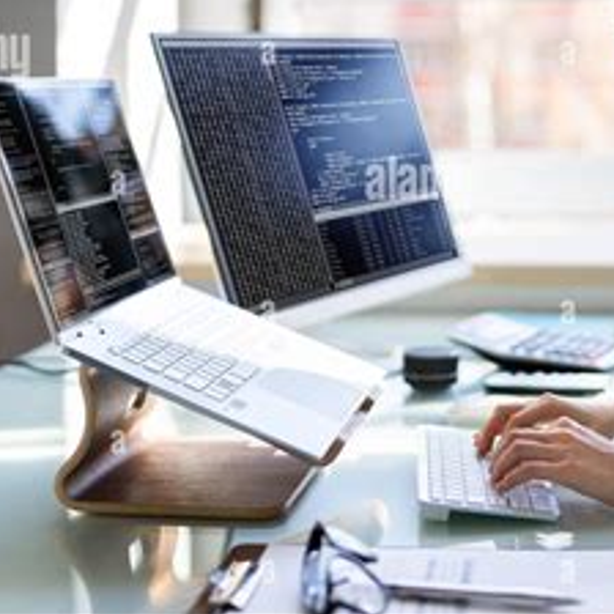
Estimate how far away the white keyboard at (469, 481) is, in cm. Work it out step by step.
Endpoints: (416, 492), (558, 495)
Actual size ≈ 11.8 cm
Size in the image = √((558 − 416)² + (495 − 492)²) = 142 px
Focal length ≈ 1490 px
Depth = focal length × actual size ÷ size in the image = 1490 × 11.8 ÷ 142 = 123.8 cm
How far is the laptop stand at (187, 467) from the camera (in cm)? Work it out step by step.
Endpoints: (78, 370), (316, 478)
Actual size ≈ 23.0 cm
Size in the image = √((316 − 78)² + (478 − 370)²) = 261 px
Depth = focal length × actual size ÷ size in the image = 1490 × 23.0 ÷ 261 = 131.3 cm
